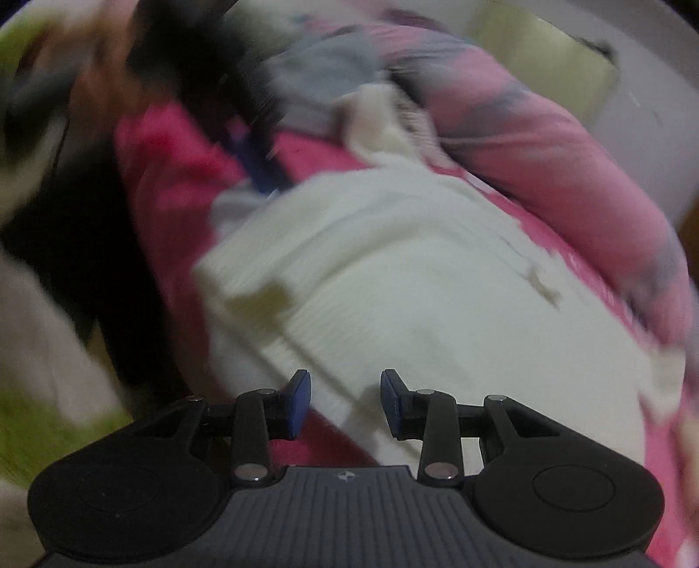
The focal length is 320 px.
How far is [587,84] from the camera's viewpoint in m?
1.352

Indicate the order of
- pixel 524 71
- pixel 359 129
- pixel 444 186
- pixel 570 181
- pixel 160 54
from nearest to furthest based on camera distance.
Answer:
pixel 160 54 → pixel 359 129 → pixel 444 186 → pixel 570 181 → pixel 524 71

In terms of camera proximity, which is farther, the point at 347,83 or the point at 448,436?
the point at 347,83

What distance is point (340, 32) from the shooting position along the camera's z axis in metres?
0.504

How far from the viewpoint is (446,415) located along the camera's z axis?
0.088 metres

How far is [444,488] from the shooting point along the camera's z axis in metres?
0.053

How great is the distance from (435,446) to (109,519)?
71 millimetres

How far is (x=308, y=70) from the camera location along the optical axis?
45.7cm

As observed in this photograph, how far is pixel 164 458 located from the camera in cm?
5.6

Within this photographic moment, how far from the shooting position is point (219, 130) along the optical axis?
0.586 feet

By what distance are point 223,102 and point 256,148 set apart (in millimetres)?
38

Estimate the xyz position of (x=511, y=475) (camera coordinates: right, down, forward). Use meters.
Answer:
(0.033, 0.036, 0.053)

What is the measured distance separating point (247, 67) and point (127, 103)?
0.087 meters

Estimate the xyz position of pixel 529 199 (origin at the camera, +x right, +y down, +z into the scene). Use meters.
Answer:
(0.475, -0.261, 0.736)

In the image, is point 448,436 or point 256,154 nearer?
point 448,436

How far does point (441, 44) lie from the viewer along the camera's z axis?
2.213 ft

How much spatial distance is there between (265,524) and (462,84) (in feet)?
3.018

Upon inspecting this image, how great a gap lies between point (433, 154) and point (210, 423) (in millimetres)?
768

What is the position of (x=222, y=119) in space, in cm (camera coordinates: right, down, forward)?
(-7.6, -10.9, 16.7)

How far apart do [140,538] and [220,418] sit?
0.053 m

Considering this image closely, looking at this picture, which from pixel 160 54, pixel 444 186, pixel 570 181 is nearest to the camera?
pixel 160 54

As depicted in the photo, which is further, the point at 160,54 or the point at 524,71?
the point at 524,71

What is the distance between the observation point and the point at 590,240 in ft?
2.182
